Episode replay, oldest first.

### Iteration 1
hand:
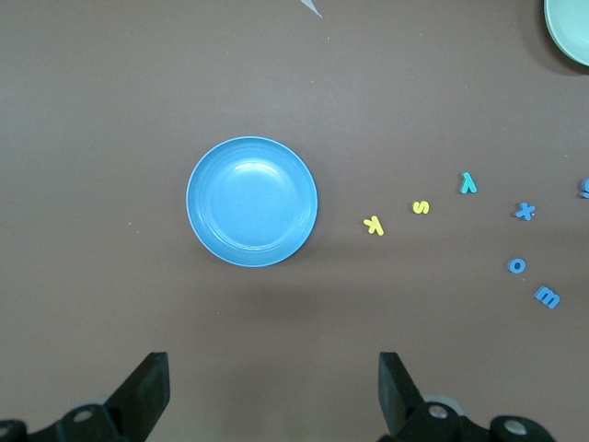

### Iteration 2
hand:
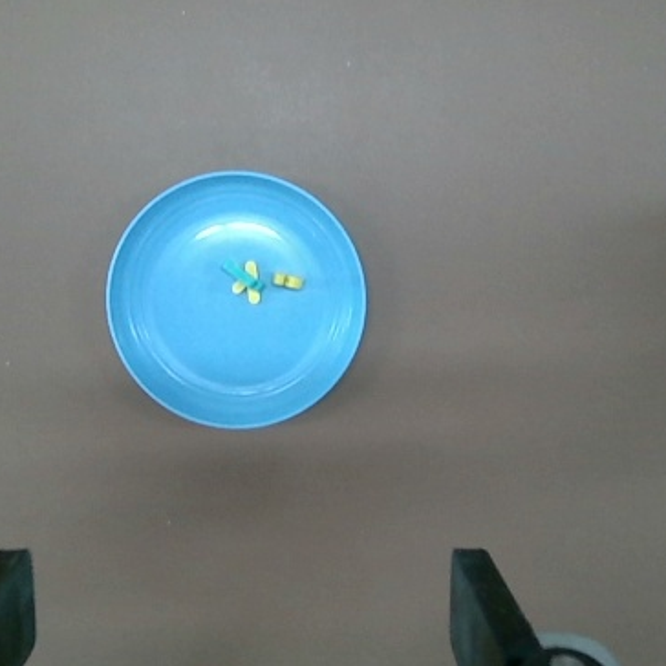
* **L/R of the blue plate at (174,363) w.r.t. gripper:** left
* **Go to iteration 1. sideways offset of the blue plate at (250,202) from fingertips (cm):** left 6
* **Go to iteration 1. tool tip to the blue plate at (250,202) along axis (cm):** 40
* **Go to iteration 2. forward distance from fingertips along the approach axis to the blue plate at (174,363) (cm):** 40
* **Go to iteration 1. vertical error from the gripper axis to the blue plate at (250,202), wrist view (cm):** up 6
